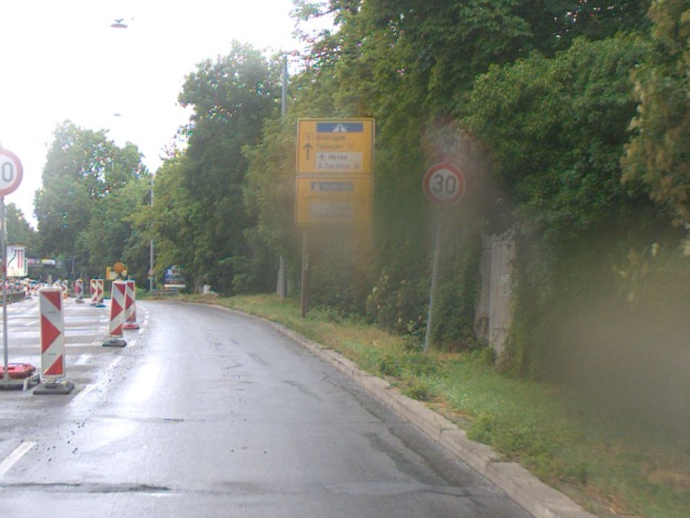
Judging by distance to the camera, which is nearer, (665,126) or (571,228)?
(665,126)

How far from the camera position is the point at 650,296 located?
14.4 m

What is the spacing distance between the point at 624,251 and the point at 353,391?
13.2ft

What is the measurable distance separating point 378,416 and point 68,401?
14.8 ft

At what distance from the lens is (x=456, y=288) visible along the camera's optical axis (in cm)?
2739

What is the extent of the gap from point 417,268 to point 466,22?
31.1 feet

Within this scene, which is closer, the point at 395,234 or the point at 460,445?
the point at 460,445

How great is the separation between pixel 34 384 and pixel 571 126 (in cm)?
770

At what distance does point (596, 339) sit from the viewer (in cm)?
1763

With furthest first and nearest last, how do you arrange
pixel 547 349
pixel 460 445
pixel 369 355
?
pixel 369 355
pixel 547 349
pixel 460 445

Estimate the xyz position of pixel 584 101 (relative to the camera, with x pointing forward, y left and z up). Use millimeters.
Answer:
(16524, -3005, 1876)

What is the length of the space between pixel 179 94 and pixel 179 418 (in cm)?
5836

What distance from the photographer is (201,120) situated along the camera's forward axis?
69.5 meters

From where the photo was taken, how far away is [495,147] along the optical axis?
18559mm

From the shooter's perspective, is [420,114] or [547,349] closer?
[547,349]

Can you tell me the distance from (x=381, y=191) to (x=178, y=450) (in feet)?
114

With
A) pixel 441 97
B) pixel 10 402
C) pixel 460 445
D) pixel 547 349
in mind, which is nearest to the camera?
pixel 460 445

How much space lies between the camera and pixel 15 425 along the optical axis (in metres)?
12.4

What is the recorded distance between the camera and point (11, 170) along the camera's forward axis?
644 inches

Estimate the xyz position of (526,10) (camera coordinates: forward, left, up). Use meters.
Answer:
(28.85, -3.97, 5.21)

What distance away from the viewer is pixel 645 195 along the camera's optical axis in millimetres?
16590

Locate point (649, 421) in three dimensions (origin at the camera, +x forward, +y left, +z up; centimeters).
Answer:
(1291, -297, -152)

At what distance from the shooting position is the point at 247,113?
240ft
